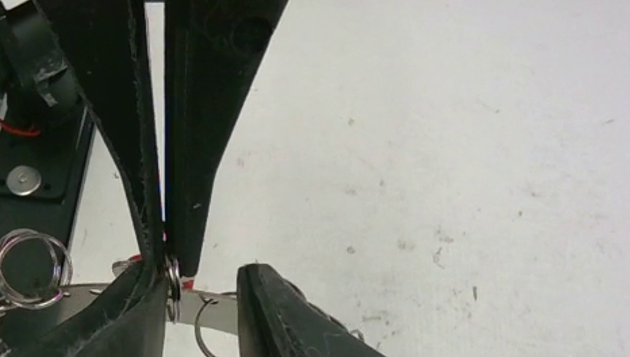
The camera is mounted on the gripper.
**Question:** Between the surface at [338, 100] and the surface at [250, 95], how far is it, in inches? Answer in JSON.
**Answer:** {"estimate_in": 3.5}

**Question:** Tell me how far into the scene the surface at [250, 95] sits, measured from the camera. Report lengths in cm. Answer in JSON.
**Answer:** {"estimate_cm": 58.6}

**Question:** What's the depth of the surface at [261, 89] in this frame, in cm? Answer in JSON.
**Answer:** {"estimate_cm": 59.2}

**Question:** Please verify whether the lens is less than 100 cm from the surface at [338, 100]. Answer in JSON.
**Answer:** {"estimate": true}

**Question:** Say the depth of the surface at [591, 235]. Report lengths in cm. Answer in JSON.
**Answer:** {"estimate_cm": 58.4}

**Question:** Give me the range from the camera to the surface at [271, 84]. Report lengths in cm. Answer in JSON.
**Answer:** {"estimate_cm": 59.7}

